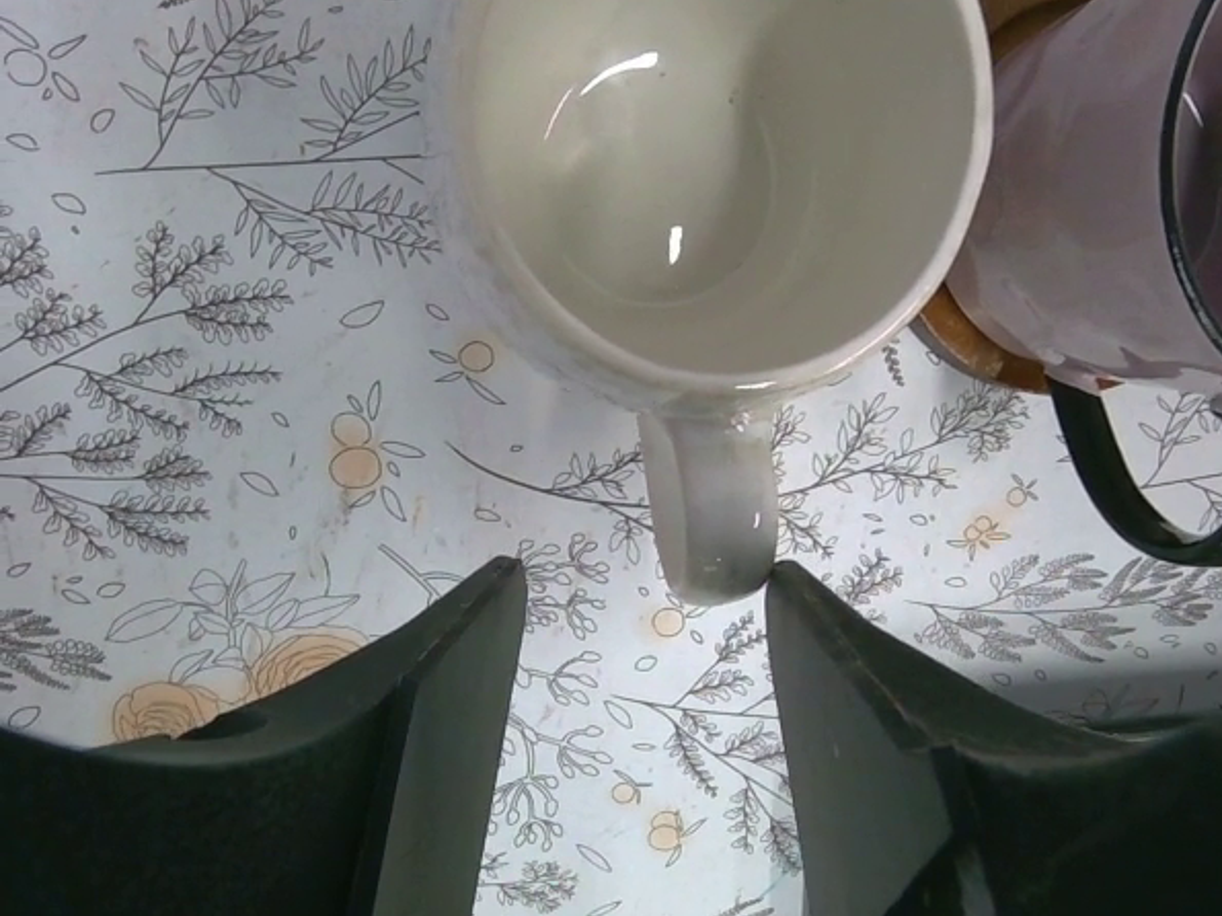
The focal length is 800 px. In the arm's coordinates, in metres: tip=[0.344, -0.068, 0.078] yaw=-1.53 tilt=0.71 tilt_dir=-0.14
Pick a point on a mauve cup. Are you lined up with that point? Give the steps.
Mauve cup: pixel (1089, 237)
Where the gripper would land if lowered vertically: (607, 497)
Offset right in the picture ≈ 0.079 m
Offset up in the picture ≈ 0.061 m
Picture right, in the arm's axes = (cos(yaw), sin(yaw)) = (cos(-1.53), sin(-1.53)) = (0.041, -0.999)
Picture up, in the arm's axes = (-sin(yaw), cos(yaw)) = (0.999, 0.041)
Move = offset right × picture right + offset up × picture up = 0.079 × (0.041, -0.999) + 0.061 × (0.999, 0.041) = (0.064, -0.076) m
Target = tip + move = (0.344, -0.068) + (0.064, -0.076) = (0.408, -0.144) m
Distance to move = √(0.064² + (-0.076)²) = 0.099 m
Lined up (within 0.02 m)? 0.099 ≥ 0.02, so no
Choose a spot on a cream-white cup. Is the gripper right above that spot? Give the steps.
Cream-white cup: pixel (719, 155)
Where the gripper would land if lowered vertically: (607, 497)
Offset right in the picture ≈ 0.028 m
Offset up in the picture ≈ 0.086 m
Picture right, in the arm's axes = (cos(yaw), sin(yaw)) = (cos(-1.53), sin(-1.53)) = (0.041, -0.999)
Picture up, in the arm's axes = (-sin(yaw), cos(yaw)) = (0.999, 0.041)
Move = offset right × picture right + offset up × picture up = 0.028 × (0.041, -0.999) + 0.086 × (0.999, 0.041) = (0.087, -0.024) m
Target = tip + move = (0.344, -0.068) + (0.087, -0.024) = (0.431, -0.092) m
Distance to move = √(0.087² + (-0.024)²) = 0.090 m
Lined up (within 0.02 m)? 0.090 ≥ 0.02, so no
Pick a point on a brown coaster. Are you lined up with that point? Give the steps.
Brown coaster: pixel (968, 350)
Where the gripper would land if lowered vertically: (607, 497)
Offset right in the picture ≈ 0.095 m
Offset up in the picture ≈ 0.039 m
Picture right, in the arm's axes = (cos(yaw), sin(yaw)) = (cos(-1.53), sin(-1.53)) = (0.041, -0.999)
Picture up, in the arm's axes = (-sin(yaw), cos(yaw)) = (0.999, 0.041)
Move = offset right × picture right + offset up × picture up = 0.095 × (0.041, -0.999) + 0.039 × (0.999, 0.041) = (0.043, -0.093) m
Target = tip + move = (0.344, -0.068) + (0.043, -0.093) = (0.387, -0.161) m
Distance to move = √(0.043² + (-0.093)²) = 0.102 m
Lined up (within 0.02 m)? 0.102 ≥ 0.02, so no
